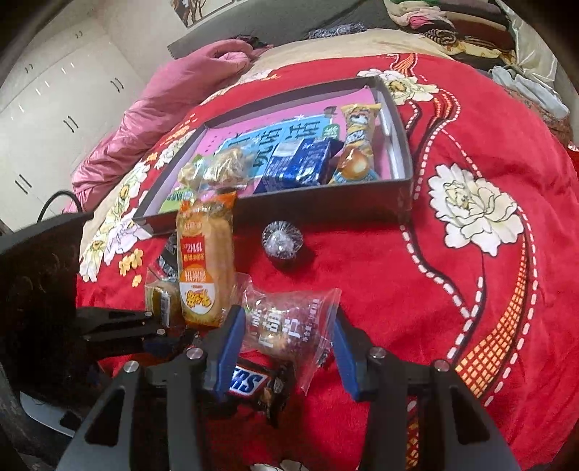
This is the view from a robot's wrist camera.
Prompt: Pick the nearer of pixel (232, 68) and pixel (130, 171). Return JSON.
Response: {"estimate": "pixel (130, 171)"}

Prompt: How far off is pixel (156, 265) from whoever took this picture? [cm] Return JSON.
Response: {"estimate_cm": 21.4}

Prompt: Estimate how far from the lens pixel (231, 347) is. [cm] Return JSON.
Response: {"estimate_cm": 8.8}

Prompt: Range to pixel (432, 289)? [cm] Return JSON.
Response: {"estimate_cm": 10.4}

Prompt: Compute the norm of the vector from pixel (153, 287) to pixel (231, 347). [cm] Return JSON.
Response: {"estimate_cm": 11.4}

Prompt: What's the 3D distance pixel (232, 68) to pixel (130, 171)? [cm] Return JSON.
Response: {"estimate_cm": 62.6}

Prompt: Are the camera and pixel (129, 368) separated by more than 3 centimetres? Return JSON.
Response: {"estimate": true}

